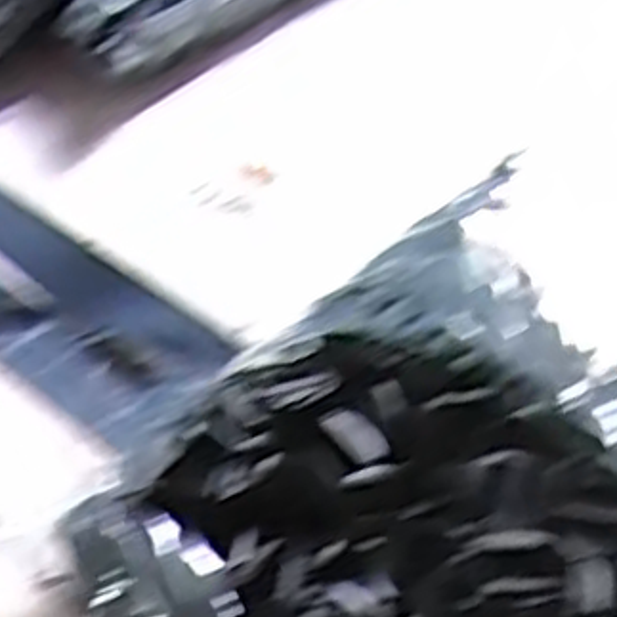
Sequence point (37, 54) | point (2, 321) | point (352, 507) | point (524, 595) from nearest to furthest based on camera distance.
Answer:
point (524, 595), point (352, 507), point (2, 321), point (37, 54)

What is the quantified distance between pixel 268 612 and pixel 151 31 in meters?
0.36

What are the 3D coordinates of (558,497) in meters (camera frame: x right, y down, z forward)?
(0.093, 0.070, 0.438)

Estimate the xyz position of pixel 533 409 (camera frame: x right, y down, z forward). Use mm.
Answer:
(87, 39, 460)

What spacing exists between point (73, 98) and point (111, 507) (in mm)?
308

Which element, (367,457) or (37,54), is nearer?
(367,457)

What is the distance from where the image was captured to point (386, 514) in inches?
18.01

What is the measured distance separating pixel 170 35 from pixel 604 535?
1.243 feet

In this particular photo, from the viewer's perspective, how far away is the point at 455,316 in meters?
0.49

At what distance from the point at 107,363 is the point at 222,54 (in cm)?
23.7

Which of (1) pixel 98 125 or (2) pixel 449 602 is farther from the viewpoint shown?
(1) pixel 98 125

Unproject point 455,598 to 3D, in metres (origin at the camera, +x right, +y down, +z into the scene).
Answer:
(0.052, 0.102, 0.416)

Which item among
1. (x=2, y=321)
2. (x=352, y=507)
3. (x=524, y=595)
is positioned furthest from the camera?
(x=2, y=321)

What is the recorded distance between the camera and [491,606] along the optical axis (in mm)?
410

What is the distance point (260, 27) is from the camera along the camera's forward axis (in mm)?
717

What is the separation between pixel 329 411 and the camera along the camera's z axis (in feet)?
1.57

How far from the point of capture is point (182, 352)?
0.55 metres

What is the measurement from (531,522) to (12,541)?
0.20m

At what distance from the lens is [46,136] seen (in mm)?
673

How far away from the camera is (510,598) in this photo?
0.41m

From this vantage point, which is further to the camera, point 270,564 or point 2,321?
point 2,321

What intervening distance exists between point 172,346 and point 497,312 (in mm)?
154

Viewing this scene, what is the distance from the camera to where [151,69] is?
67.6cm
